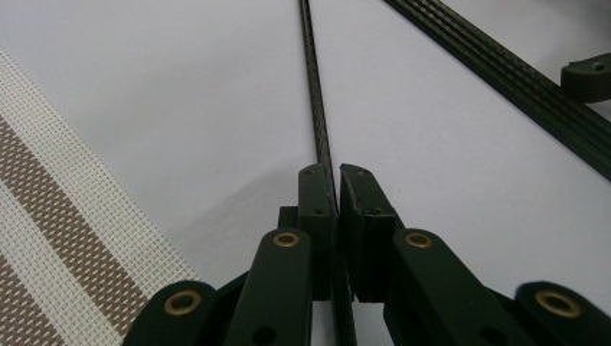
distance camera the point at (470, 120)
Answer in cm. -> 13.6 centimeters
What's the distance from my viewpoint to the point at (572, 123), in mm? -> 138 millimeters
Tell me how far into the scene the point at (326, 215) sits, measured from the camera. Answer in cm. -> 7.5 centimeters
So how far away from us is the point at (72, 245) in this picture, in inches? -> 3.9 inches
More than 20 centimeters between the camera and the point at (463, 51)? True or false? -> false
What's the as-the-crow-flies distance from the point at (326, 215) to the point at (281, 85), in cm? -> 7.4 centimeters
